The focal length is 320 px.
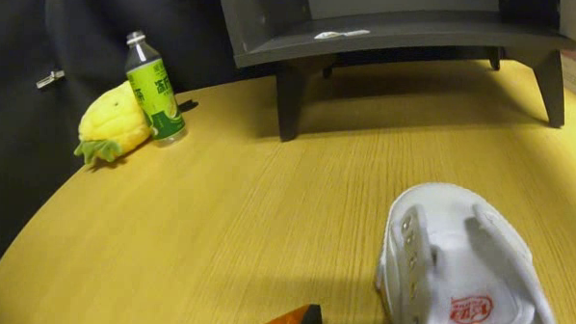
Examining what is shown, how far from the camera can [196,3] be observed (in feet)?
1.992

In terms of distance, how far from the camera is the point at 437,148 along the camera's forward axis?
268mm

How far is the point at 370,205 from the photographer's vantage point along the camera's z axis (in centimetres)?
22.8

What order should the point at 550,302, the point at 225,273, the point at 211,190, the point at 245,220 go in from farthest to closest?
the point at 211,190 → the point at 245,220 → the point at 225,273 → the point at 550,302

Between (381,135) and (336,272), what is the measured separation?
0.611 ft

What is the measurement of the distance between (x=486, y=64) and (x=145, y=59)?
0.556 m

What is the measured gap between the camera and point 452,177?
22.8 centimetres

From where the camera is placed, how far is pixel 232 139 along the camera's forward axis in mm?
411

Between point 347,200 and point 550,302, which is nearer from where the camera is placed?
point 550,302

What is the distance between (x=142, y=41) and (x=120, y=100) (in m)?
0.123

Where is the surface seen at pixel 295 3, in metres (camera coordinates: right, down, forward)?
(-0.005, -0.271, 0.422)

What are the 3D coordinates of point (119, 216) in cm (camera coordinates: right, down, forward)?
(-20.0, 6.6, 32.6)

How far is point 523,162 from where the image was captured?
8.48 inches

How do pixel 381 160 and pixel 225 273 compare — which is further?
pixel 381 160

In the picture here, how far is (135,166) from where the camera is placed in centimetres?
44.0

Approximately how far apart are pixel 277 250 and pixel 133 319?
134mm

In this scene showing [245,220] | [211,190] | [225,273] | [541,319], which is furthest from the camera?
[211,190]

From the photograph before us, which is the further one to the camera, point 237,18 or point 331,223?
point 237,18

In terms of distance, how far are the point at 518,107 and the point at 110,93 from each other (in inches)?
24.57

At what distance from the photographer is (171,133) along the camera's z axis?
462mm

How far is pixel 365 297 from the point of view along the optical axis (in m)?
0.161

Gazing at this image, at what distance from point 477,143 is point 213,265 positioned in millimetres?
262

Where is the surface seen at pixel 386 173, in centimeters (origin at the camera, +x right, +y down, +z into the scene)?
(8.3, 1.1, 25.7)
